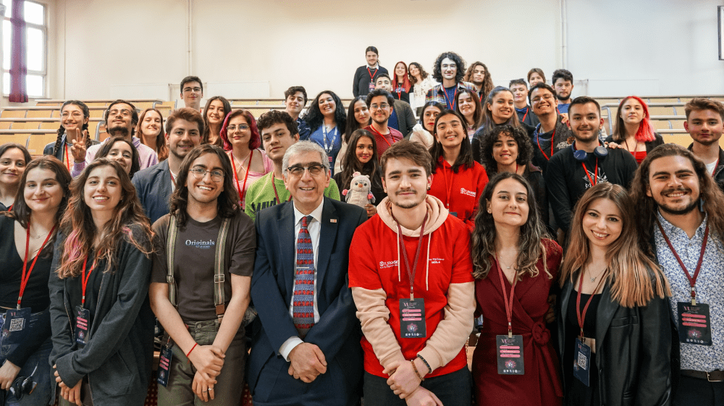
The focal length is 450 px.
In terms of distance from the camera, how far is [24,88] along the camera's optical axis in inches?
405

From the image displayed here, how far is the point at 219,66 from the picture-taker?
1102 centimetres

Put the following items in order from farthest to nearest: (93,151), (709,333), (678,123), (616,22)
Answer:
1. (616,22)
2. (678,123)
3. (93,151)
4. (709,333)

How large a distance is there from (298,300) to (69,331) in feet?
3.62

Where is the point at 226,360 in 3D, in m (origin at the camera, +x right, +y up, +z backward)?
(-0.63, -0.73, -2.09)

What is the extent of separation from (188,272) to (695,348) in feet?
7.37

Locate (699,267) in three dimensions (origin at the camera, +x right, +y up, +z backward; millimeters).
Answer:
(1448, -278, -1933)

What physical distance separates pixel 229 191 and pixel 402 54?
9.22m

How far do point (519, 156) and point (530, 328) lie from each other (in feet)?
4.70

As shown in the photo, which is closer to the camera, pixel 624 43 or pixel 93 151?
pixel 93 151

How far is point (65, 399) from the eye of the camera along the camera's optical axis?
211 centimetres

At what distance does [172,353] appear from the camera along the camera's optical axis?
209 centimetres

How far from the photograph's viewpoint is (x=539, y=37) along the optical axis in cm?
1035

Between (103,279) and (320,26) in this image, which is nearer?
(103,279)

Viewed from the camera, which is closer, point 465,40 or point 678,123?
point 678,123

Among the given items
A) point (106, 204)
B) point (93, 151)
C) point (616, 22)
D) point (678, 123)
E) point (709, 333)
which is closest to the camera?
point (709, 333)

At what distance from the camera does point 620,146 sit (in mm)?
3020

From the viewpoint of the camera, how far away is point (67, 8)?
11234mm

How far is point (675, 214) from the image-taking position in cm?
204

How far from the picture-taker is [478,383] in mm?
2025

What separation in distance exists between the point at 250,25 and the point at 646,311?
10.9 m

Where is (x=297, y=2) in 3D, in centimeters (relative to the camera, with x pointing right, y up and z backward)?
(-157, 484, -1087)

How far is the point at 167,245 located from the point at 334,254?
0.80m
